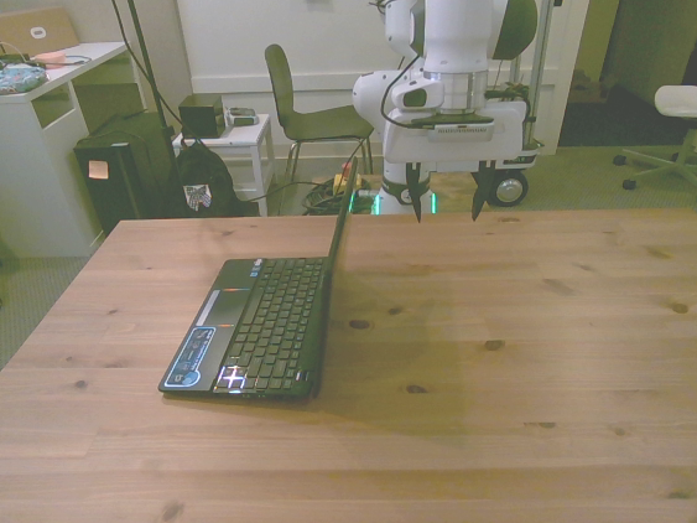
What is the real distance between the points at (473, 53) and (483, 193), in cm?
20.6
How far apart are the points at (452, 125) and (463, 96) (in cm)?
5.4
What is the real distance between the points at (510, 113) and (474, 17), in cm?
14.1
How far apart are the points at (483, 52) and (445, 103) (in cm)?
7.7
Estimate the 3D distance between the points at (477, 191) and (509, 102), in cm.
13.3
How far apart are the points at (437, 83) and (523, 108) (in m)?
0.136
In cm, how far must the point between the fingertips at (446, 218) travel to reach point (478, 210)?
5.1
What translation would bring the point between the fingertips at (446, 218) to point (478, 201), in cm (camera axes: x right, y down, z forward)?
4.3, -2.5, -2.6
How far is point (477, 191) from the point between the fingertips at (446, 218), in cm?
6.4
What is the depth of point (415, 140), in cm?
69.4
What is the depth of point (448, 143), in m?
0.694
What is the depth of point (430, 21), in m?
0.626
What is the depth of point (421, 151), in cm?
70.1
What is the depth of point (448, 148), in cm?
69.8
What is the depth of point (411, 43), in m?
0.692
